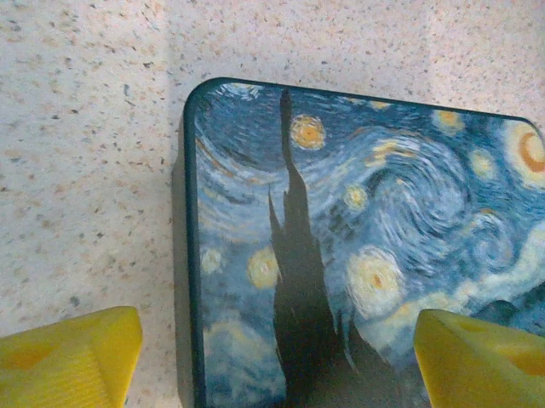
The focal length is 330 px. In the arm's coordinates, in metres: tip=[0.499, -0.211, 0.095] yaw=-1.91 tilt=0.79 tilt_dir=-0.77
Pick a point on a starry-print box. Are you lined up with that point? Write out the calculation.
Starry-print box: at (335, 214)
Going straight down, the gripper lands at: (272, 323)
Error right in the picture ~ 0.022 m
Error up in the picture ~ 0.033 m
Picture right, in the arm's axes = (cos(yaw), sin(yaw)) = (cos(-1.91), sin(-1.91)) = (-0.333, -0.943)
Picture up, in the arm's axes = (-sin(yaw), cos(yaw)) = (0.943, -0.333)
Move = error right * picture right + error up * picture up = 0.022 * (-0.333, -0.943) + 0.033 * (0.943, -0.333) = (0.024, -0.032) m
Target = tip + move = (0.499, -0.211) + (0.024, -0.032) = (0.523, -0.243) m
Distance to move = sqrt(0.024**2 + (-0.032)**2) = 0.040 m
Lined up (within 0.02 m)? 0.040 >= 0.02, so no
